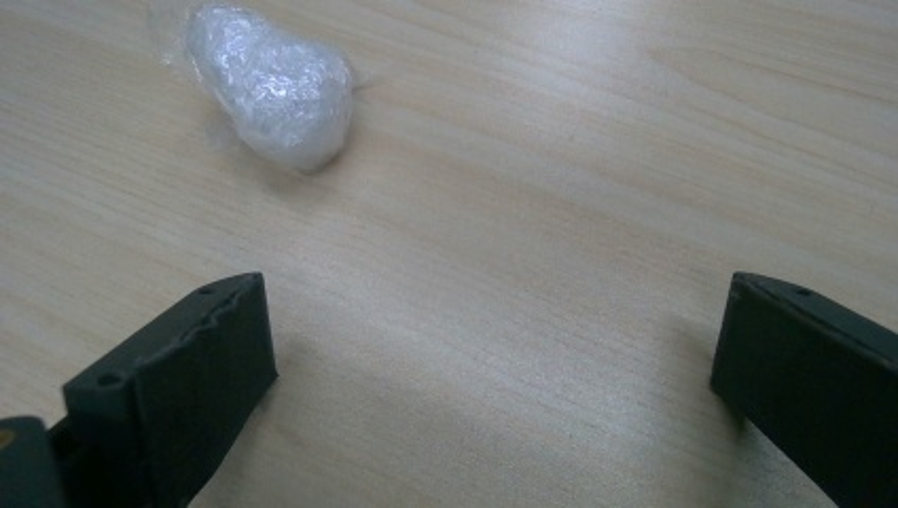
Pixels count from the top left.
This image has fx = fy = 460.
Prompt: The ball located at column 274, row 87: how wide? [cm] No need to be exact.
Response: about 3 cm

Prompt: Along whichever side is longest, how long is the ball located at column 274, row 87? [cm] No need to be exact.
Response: about 4 cm

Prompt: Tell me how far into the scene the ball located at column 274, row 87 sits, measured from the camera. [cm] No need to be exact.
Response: about 11 cm

